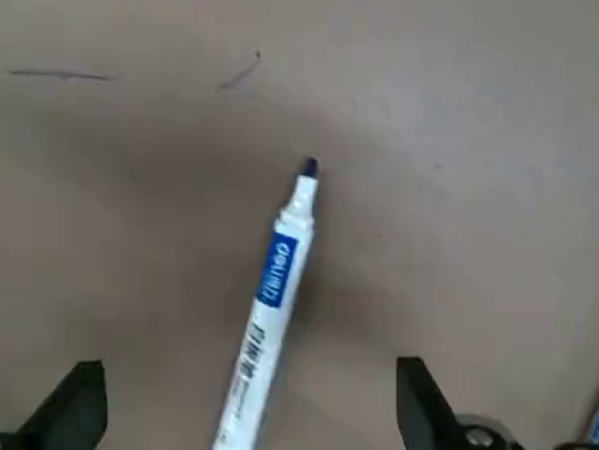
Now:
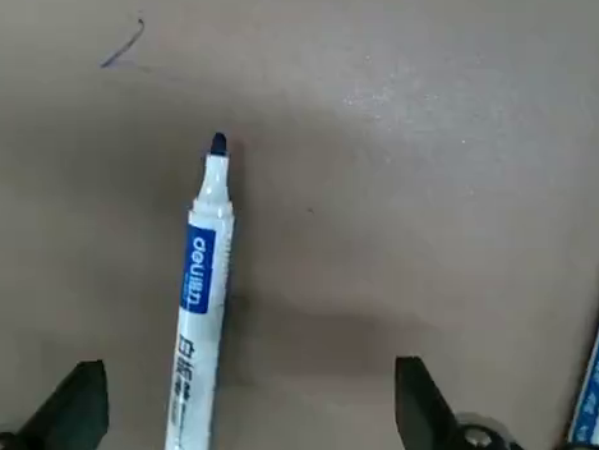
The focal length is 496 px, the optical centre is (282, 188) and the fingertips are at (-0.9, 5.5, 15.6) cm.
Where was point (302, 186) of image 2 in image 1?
[374, 211]
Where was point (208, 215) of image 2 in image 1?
[293, 226]
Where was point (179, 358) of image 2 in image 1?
[249, 342]
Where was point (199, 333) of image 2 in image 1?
[270, 323]
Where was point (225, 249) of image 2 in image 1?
[304, 256]
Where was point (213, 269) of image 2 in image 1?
[291, 271]
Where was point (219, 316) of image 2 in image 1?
[289, 311]
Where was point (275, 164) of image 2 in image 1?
[354, 189]
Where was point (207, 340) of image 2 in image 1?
[276, 331]
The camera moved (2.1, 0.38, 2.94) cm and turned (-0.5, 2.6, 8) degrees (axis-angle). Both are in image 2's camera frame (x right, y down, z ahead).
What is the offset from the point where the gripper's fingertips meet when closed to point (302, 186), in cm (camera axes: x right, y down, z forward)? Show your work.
Same point in image 1: (374, 211)
Lens distortion: small
With the camera's turn undone = (374, 211) rotated by (0.5, -2.6, -8) degrees = (353, 195)
Parallax in x = 353 - 302 = 51 px
Pixels from centre = 353 - 282 = 71 px
Depth = (focal length * move right - pixels from centre * move ahead) / parallax = (496 * 2.1 - 71 * 2.94) / 51 = (1041.6 - 208.74) / 51 = 832.86 / 51 = 16.3 cm
Right of the camera = (x - centre x) * depth / focal length = (302 - 282) * 16.3 / 496 = 0.7 cm
Down from the camera = (y - centre y) * depth / focal length = (186 - 188) * 16.3 / 496 = -0.1 cm
Offset = (right, down, depth) - fingertips = (0.7, -0.1, 16.3) - (-0.9, 5.5, 15.6) = (1.6, -5.6, 0.7) cm
Is that point where the fingertips would close? no
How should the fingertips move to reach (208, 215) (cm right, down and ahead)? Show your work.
Same point in image 1: (293, 226)
Lens distortion: small
With the camera's turn undone = (293, 226) rotated by (0.5, -2.6, -8) degrees = (275, 221)
Parallax in x = 275 - 208 = 67 px
Pixels from centre = 275 - 282 = -7 px
Depth = (focal length * move right - pixels from centre * move ahead) / parallax = (496 * 2.1 - (-7) * 2.94) / 67 = (1041.6 - (-20.58)) / 67 = 1062.18 / 67 = 15.9 cm
Right of the camera = (x - centre x) * depth / focal length = (208 - 282) * 15.9 / 496 = -2.4 cm
Down from the camera = (y - centre y) * depth / focal length = (215 - 188) * 15.9 / 496 = 0.9 cm
Offset = (right, down, depth) - fingertips = (-2.4, 0.9, 15.9) - (-0.9, 5.5, 15.6) = (-1.5, -4.6, 0.3) cm
Is that point where the fingertips would close? no
